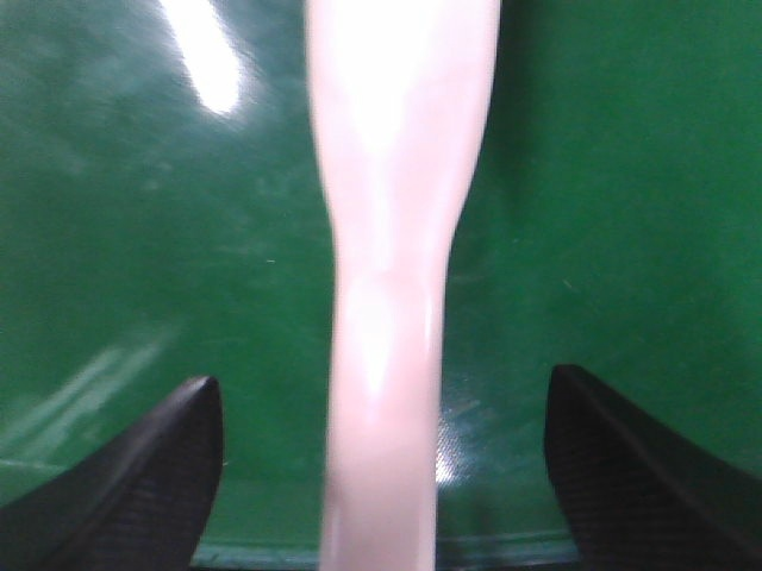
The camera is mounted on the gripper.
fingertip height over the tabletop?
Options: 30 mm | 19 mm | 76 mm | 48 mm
76 mm
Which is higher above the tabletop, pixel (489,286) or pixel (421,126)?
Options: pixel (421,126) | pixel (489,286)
pixel (421,126)
